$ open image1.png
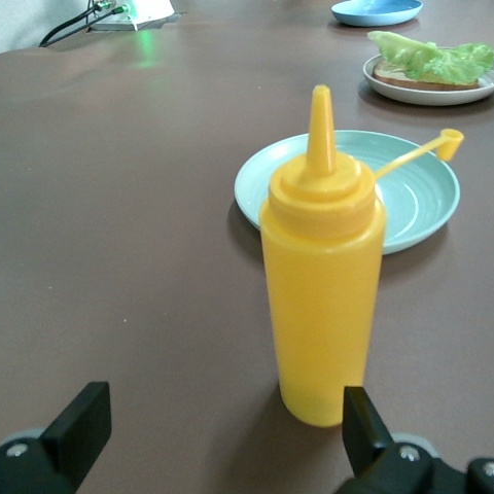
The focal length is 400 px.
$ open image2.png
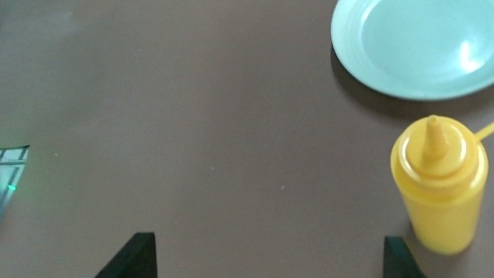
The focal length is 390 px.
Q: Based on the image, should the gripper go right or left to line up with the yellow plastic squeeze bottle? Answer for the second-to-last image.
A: right
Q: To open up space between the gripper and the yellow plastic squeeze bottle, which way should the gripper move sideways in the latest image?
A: left
